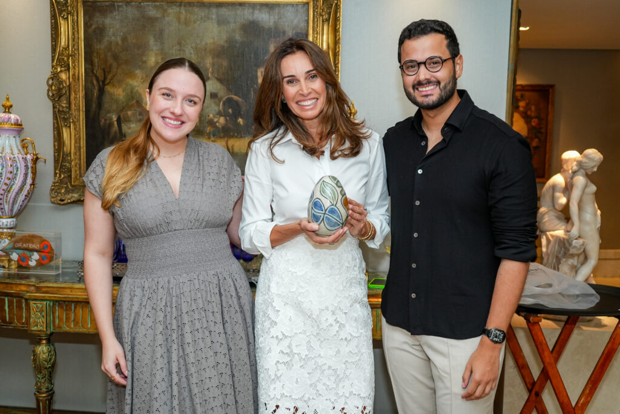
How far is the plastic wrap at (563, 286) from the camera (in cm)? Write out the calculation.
Opposite edges: (525, 280), (598, 301)
Real size: about 30.9 cm
Size in pixels = sqrt((598 - 525)^2 + (301 - 280)^2) = 76 px
Focal length: about 530 px
Depth = focal length * real size / size in pixels = 530 * 30.9 / 76 = 215.5 cm
